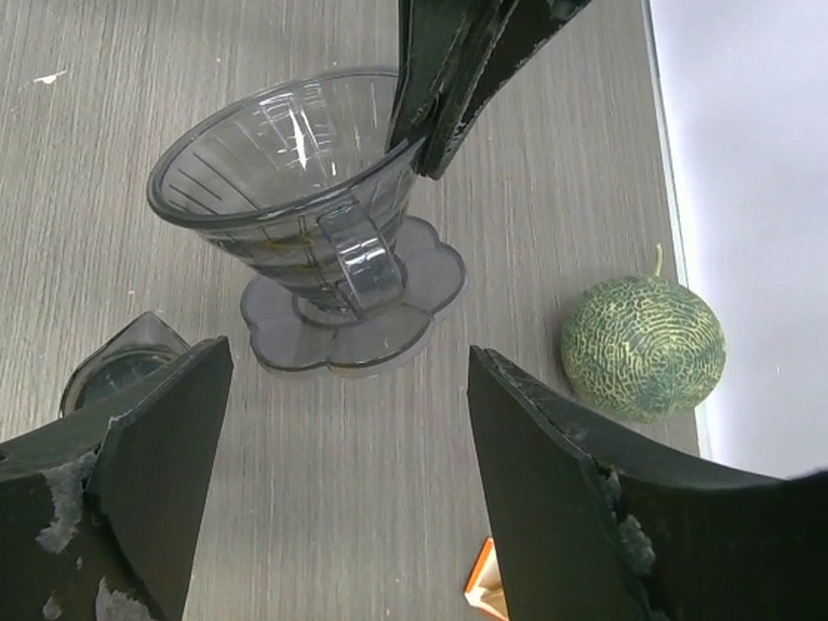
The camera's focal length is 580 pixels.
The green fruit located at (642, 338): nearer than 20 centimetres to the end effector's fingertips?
No.
